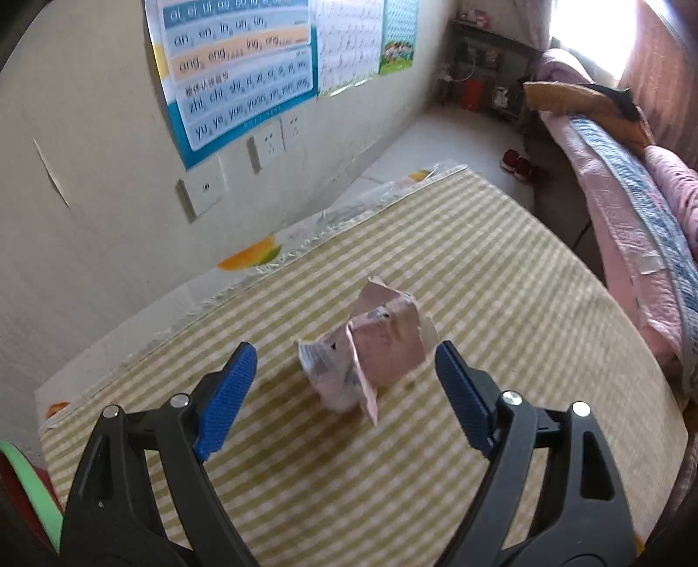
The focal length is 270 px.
1. Compute the norm of the vector from the spot at (385, 91) to the spot at (383, 420). Measure in inches. No need to be exact. Reply in plain English.
~44 inches
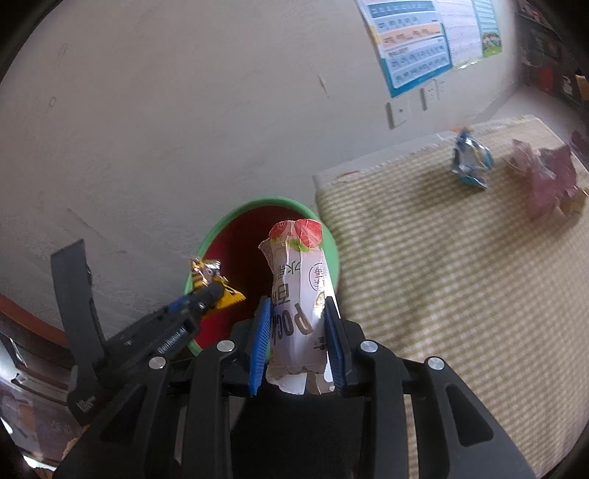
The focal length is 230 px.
2. Compute the norm of the vector from the spot at (220, 397) to the spot at (405, 320). Measure in inches. No need to be exact. Reply in plain English.
~8 inches
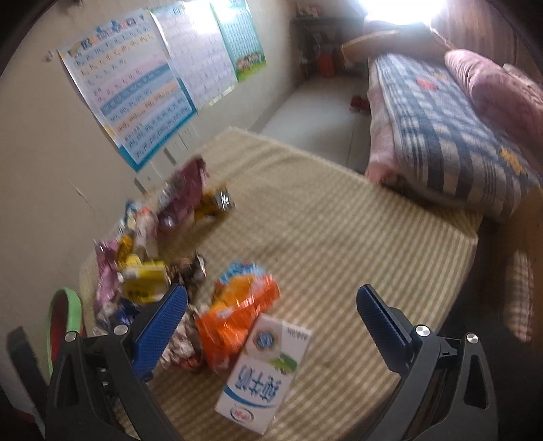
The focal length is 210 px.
3. Compute the norm of the vector from the spot at (176, 62) to the spot at (126, 156). Measure in inches. No need to be exact. Reply in plain English.
~18 inches
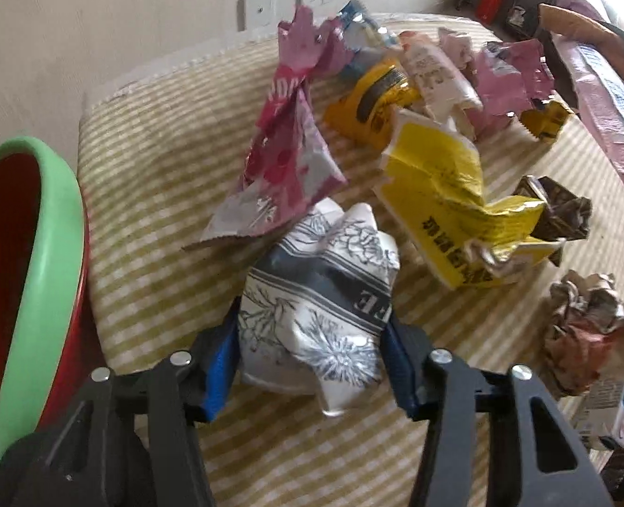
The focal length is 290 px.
4. Compute the norm of the vector from the spot at (510, 94) to the spot at (352, 14). Measure in inches. No need to be exact. Reply in plain English.
~5 inches
